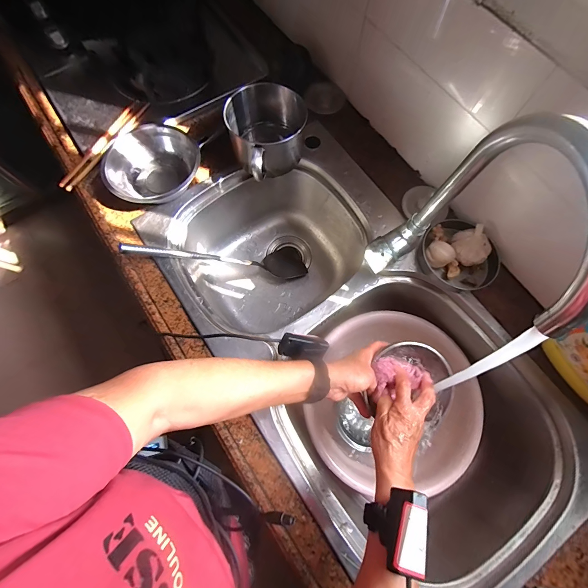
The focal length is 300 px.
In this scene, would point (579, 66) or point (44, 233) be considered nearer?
point (579, 66)

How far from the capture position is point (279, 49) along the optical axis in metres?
0.622

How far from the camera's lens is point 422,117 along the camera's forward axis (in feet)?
1.670

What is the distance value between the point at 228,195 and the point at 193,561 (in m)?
0.544

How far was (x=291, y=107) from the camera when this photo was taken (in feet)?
1.665

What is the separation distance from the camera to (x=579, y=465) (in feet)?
1.451

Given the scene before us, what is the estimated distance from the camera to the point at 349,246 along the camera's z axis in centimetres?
64.5

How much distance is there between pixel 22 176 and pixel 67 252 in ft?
1.140

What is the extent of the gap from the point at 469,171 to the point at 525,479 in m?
0.470

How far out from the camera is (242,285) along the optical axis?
700 millimetres

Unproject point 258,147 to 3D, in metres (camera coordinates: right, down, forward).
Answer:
(-0.058, -0.239, 0.495)

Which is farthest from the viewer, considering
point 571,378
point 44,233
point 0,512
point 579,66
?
point 44,233

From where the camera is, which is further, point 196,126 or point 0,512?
point 196,126

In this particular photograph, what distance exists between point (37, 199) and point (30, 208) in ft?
0.157

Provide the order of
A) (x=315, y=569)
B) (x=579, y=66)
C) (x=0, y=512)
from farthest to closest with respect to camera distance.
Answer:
1. (x=315, y=569)
2. (x=579, y=66)
3. (x=0, y=512)

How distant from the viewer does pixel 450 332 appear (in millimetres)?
575

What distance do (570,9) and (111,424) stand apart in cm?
56.3

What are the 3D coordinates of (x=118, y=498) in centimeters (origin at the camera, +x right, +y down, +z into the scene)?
(-13.0, 15.2, 22.5)

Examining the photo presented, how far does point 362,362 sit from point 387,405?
0.065 meters

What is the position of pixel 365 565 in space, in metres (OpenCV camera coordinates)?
(0.078, 0.295, 0.330)

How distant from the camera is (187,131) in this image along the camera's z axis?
1.992 feet

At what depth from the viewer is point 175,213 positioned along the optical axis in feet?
1.819

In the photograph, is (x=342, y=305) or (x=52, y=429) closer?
(x=52, y=429)
